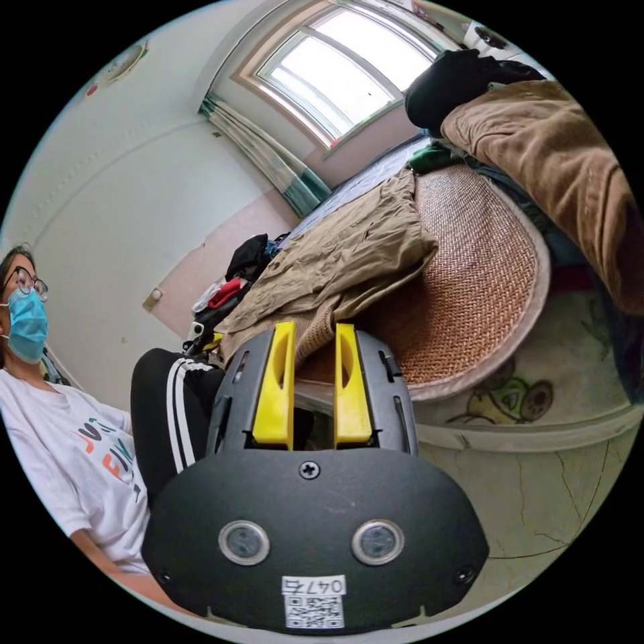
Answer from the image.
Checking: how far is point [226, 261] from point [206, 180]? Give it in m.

Looks like 1.29 meters.

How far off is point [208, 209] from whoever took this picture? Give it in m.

Somewhere near 1.84 meters.

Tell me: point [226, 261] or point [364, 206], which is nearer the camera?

point [364, 206]

